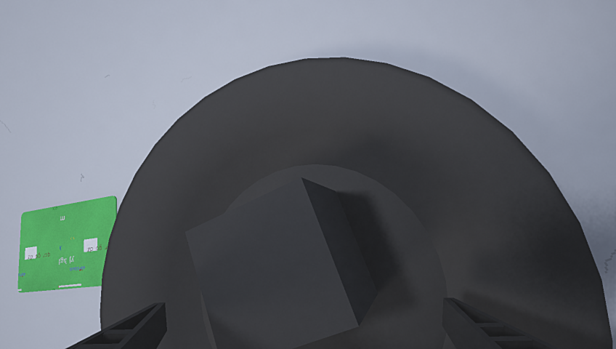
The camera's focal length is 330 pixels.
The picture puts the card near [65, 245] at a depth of 21 cm.
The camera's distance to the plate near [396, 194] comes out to 15 cm.
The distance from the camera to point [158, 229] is 17 cm.
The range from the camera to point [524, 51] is 14 cm.
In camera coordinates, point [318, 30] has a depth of 18 cm.
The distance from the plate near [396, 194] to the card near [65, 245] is 21 cm.
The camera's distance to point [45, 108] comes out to 24 cm.
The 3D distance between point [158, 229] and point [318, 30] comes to 14 cm.
